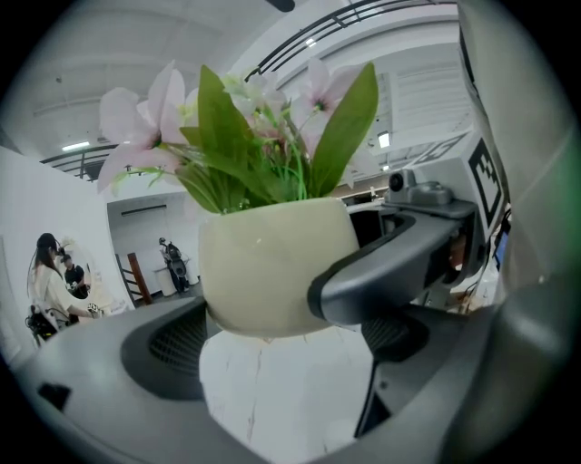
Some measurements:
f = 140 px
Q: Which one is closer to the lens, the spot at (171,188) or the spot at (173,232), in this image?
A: the spot at (171,188)
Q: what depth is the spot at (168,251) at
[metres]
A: 2.47 m
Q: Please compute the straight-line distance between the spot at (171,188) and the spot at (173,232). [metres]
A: 1.44 m
